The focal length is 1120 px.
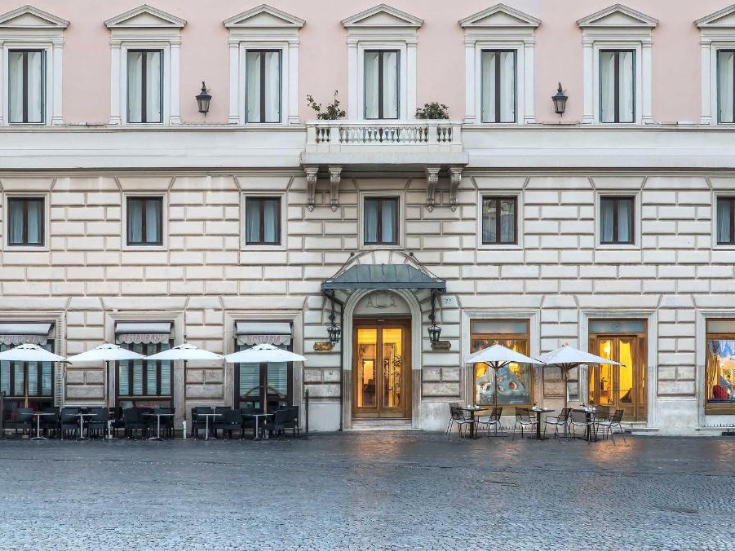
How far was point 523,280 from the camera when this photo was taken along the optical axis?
2950cm

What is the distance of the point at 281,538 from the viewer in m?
15.1

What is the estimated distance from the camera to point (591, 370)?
3000cm

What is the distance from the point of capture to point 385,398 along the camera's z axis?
30.1 m

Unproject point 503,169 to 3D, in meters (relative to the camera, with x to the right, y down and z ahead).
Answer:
(3.58, -2.78, 29.42)

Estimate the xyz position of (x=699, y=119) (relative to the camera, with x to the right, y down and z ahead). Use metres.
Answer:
(8.79, -4.14, 29.58)

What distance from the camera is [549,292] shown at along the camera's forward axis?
29510 mm

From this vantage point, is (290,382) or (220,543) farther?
(290,382)

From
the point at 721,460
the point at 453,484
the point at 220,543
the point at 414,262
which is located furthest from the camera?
the point at 414,262

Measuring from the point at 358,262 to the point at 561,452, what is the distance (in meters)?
7.63

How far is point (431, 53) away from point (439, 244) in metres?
5.07

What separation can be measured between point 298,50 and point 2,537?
57.6 ft

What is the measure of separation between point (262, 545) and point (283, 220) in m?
15.7

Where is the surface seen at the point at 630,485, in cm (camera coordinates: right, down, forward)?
(477, 380, 2023)

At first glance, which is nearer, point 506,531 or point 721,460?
point 506,531

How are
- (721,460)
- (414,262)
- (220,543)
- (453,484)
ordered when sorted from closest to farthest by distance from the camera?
(220,543), (453,484), (721,460), (414,262)

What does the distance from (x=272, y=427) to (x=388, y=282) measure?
4683mm

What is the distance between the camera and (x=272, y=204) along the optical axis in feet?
97.4

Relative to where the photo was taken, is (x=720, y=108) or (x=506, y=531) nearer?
(x=506, y=531)

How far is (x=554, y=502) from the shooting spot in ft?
59.6

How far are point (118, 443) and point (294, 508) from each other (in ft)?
34.3

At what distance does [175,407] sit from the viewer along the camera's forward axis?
2940 cm

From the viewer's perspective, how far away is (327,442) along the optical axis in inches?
1065
